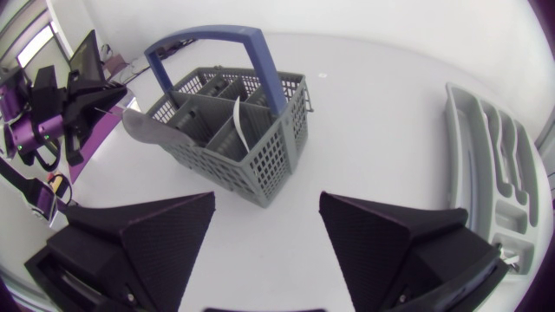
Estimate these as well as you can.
<question>If I'm looking through this camera, how far away is pixel (243, 127) (centimeters)?</question>
<answer>25.9 centimetres</answer>
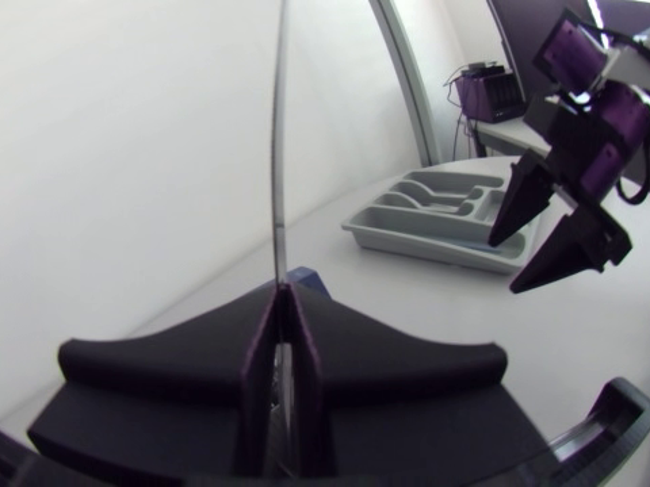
<question>If I'm looking through this camera, how far away is the drawer organizer at (432, 223) (centimeters)?</question>
<answer>54.5 centimetres</answer>
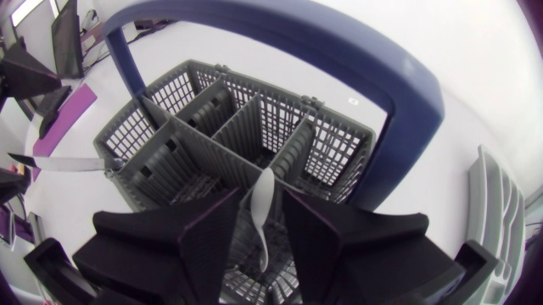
<question>If I'm looking through this camera, how far away is pixel (211, 177) (centimeters)?</question>
<answer>20.8 centimetres</answer>
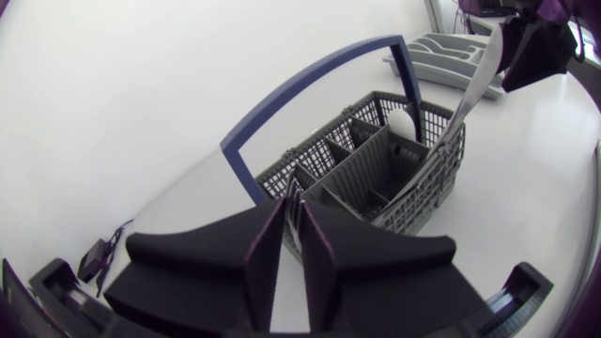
<question>If I'm looking through this camera, how far away is pixel (287, 35) (centimeters)?</question>
<answer>65.6 centimetres</answer>
